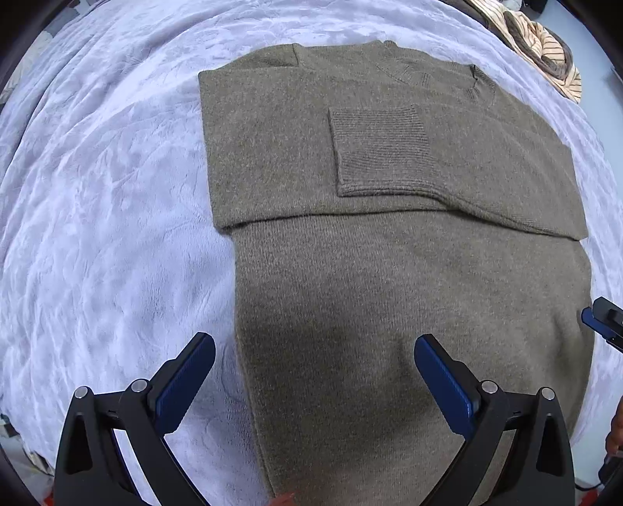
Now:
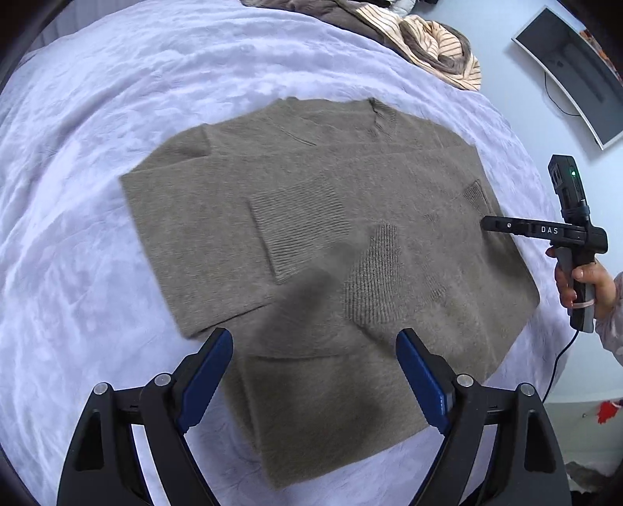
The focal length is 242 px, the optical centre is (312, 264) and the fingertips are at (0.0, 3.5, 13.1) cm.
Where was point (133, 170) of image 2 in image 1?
[214, 70]
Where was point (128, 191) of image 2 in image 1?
[203, 85]
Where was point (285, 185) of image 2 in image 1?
[371, 107]
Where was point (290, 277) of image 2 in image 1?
[355, 191]
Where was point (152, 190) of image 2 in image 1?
[229, 86]
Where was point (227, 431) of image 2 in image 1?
[222, 353]
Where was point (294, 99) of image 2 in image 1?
[393, 44]
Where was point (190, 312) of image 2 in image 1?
[232, 202]
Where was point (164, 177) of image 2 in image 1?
[244, 77]
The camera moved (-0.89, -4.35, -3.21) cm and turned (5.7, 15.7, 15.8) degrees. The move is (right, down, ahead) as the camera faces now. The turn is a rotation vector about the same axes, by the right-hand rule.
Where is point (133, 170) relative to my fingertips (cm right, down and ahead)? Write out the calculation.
In image 1: (214, 70)
Lens distortion: large, but it has little effect on this depth
Corrected for the turn = (214, 70) rotated by (-5.7, -15.7, -15.8) degrees = (80, 120)
Disparity in x = 80 - 133 = -53 px
Pixels from centre = 80 - 312 = -232 px
Depth = (focal length * move right - pixels from centre * move ahead) / disparity = (242 * (-0.89) - (-232) * (-3.21)) / (-53) = (-215.38 - 744.72) / (-53) = -960.1 / (-53) = 18.1 cm
Right of the camera ~ -18.1 cm
Down from the camera ~ -9.5 cm
Offset = (right, down, depth) - fingertips = (-18.1, -9.5, 18.1) - (0.0, 3.5, 13.1) = (-18.1, -13.0, 5.0) cm
Between the fingers? no
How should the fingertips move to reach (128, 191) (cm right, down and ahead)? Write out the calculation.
In image 1: (203, 85)
Lens distortion: large, but it has little effect on this depth
Corrected for the turn = (203, 85) rotated by (-5.7, -15.7, -15.8) degrees = (69, 137)
Disparity in x = 69 - 128 = -59 px
Pixels from centre = 69 - 312 = -243 px
Depth = (focal length * move right - pixels from centre * move ahead) / disparity = (242 * (-0.89) - (-243) * (-3.21)) / (-59) = (-215.38 - 780.03) / (-59) = -995.41 / (-59) = 16.9 cm
Right of the camera ~ -17.2 cm
Down from the camera ~ -6.8 cm
Offset = (right, down, depth) - fingertips = (-17.2, -6.8, 16.9) - (0.0, 3.5, 13.1) = (-17.2, -10.3, 3.8) cm
Between the fingers? no
